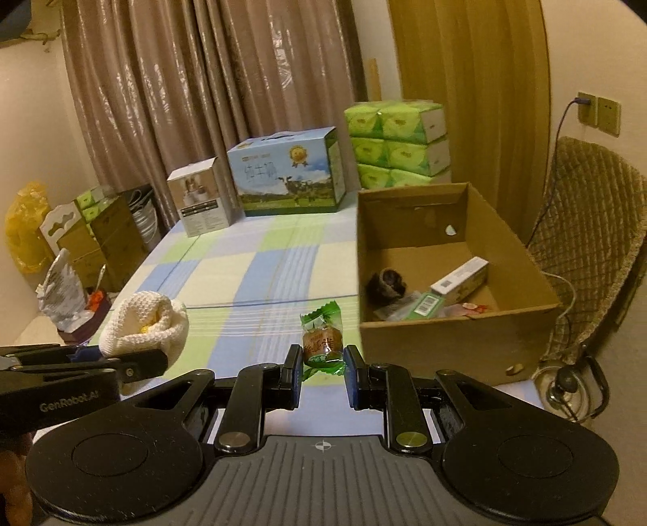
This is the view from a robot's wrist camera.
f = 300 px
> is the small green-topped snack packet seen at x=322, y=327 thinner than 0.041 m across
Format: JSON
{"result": true}
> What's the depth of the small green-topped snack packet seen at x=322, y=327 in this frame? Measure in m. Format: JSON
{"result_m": 0.151}
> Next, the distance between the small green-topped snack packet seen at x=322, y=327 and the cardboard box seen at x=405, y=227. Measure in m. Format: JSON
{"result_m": 0.466}
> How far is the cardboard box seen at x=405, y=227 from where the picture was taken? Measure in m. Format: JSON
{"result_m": 0.568}
